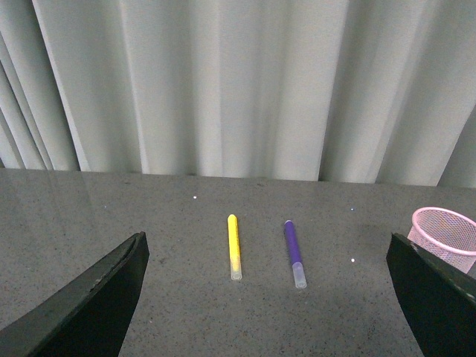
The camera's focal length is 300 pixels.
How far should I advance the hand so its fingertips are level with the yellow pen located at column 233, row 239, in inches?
11.4
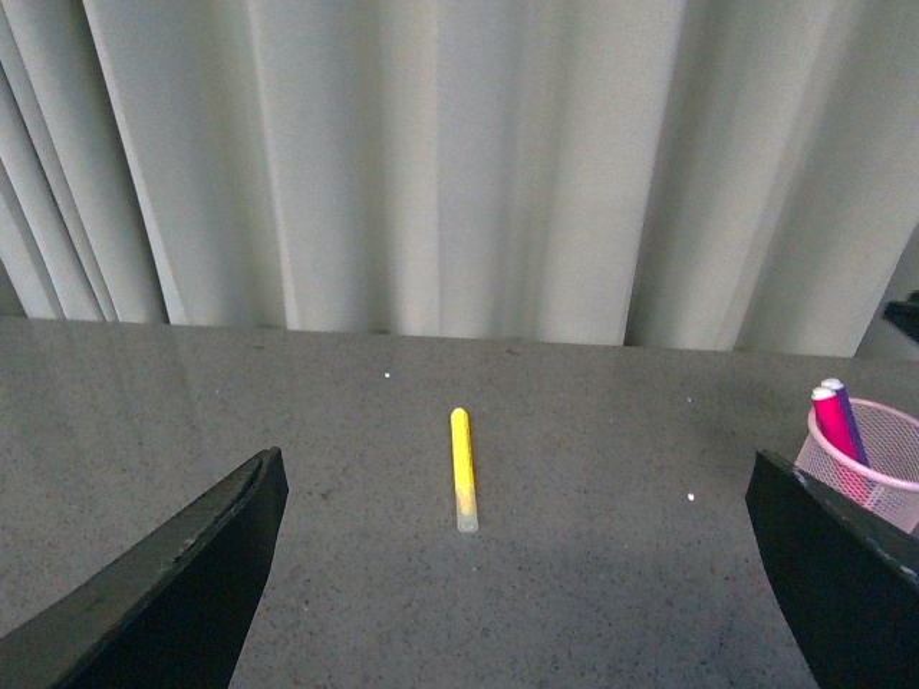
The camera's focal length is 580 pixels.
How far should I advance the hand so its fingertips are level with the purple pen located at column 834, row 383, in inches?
10.1
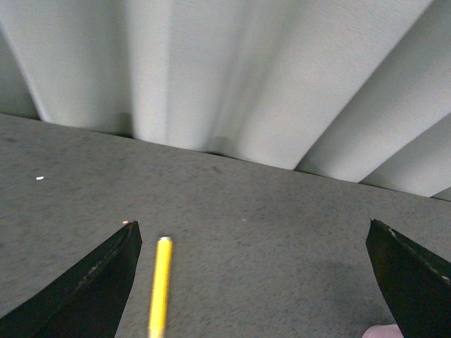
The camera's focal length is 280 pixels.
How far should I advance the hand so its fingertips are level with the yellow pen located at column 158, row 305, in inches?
4.5
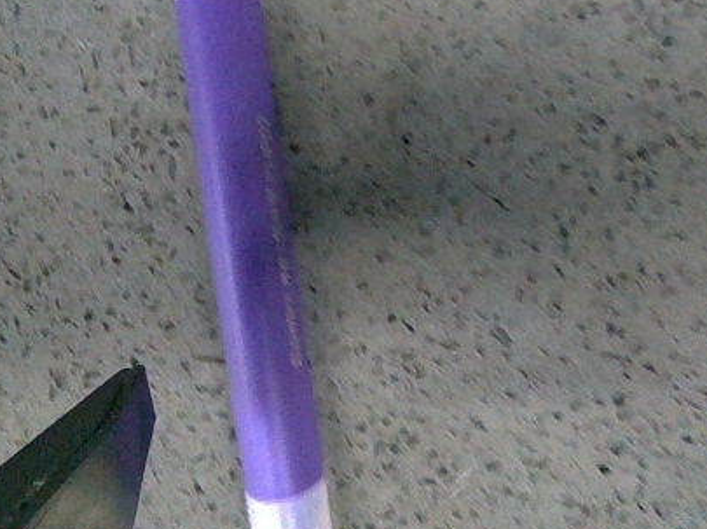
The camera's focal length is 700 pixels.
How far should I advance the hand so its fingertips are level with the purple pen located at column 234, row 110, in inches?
1.5
